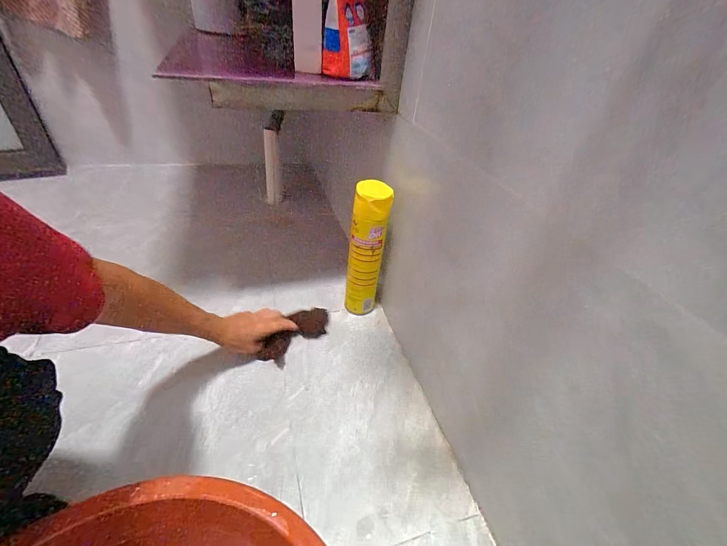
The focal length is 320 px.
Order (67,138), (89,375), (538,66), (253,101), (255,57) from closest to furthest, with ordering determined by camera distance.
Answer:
(538,66), (89,375), (255,57), (253,101), (67,138)

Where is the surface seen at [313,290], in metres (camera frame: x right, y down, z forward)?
(-0.113, 0.039, 0.730)

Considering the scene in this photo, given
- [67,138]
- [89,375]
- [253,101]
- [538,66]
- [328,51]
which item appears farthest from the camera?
[67,138]

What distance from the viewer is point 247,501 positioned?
0.317 meters

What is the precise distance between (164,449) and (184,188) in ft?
3.109

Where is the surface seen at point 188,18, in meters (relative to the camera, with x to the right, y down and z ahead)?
(-0.422, -0.611, 0.778)

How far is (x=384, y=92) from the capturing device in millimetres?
498

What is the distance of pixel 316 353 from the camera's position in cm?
60.5

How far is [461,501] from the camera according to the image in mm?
443

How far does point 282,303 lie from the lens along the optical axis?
2.339 ft

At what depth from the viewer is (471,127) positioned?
1.536 feet

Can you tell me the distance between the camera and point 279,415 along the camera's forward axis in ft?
1.662

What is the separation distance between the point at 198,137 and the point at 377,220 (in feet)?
2.784

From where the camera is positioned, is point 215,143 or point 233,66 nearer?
point 233,66

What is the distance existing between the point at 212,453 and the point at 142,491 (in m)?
0.152

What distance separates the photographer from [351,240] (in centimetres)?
58.5

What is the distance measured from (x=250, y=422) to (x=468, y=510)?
332 mm

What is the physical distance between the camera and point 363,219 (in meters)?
0.549

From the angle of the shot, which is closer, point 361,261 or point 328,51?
point 328,51

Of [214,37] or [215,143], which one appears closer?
[214,37]

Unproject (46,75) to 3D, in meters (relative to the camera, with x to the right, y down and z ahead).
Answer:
(-0.919, -0.572, 0.935)

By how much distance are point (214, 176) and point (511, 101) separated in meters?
1.020

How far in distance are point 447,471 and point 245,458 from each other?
11.45 inches
